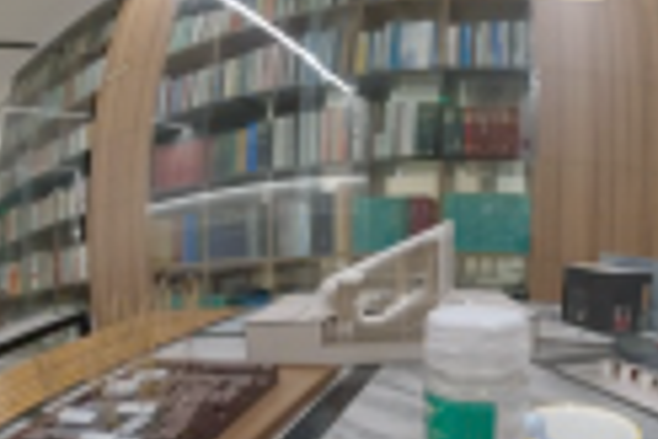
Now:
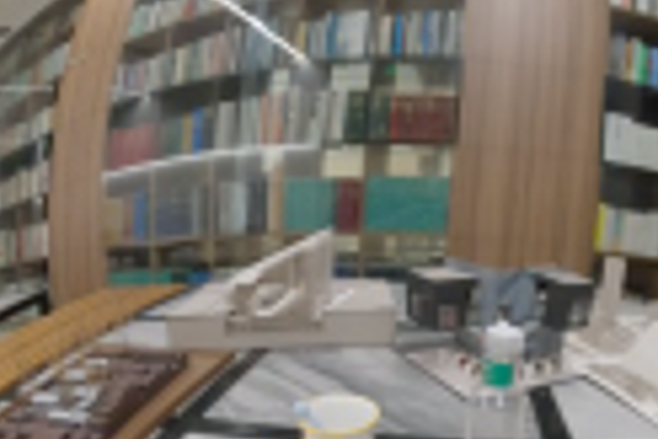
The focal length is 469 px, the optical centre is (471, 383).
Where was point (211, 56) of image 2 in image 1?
[264, 68]
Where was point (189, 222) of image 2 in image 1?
[246, 243]
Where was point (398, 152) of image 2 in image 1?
[466, 171]
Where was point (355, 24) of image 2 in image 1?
[419, 34]
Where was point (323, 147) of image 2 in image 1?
[393, 162]
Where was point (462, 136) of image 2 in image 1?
[541, 150]
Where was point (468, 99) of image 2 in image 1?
[544, 111]
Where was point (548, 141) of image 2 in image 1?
[629, 155]
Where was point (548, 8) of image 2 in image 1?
[615, 18]
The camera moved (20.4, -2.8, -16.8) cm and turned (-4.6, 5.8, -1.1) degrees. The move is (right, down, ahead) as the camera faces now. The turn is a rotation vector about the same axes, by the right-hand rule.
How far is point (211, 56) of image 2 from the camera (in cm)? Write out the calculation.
In image 1: (264, 68)
Lens distortion: too large to triangulate
Depth: about 185.0 cm
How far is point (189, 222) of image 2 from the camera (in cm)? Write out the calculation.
In image 1: (246, 243)
Lens distortion: too large to triangulate
Depth: about 223.3 cm
